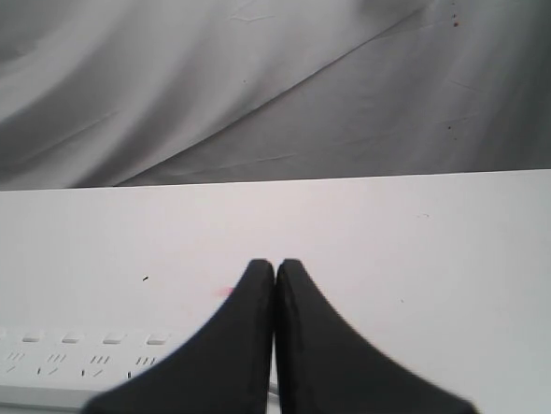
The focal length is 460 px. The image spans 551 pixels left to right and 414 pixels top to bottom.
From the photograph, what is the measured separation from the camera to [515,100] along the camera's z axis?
3.551 feet

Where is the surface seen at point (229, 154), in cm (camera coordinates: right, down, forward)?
(-12.9, -14.7, 128.0)

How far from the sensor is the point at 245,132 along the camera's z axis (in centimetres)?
123.9

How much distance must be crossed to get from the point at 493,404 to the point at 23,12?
134.6cm

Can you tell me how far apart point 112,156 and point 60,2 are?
42.2cm

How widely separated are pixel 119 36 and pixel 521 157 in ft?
3.456

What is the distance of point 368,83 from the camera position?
1.128 metres

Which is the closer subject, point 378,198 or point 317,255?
point 317,255

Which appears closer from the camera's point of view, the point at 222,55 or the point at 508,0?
the point at 508,0

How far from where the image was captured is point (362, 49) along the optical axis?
109.5 centimetres

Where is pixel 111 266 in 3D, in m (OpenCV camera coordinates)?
(-0.210, 0.076, 0.592)

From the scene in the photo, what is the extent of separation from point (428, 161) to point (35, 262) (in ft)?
3.047

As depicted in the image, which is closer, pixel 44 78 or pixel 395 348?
pixel 395 348

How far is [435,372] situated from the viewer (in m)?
0.374

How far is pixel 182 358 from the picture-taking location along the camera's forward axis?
7.5cm

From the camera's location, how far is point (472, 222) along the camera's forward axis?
0.562 m

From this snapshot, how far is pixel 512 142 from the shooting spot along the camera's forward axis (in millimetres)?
1126
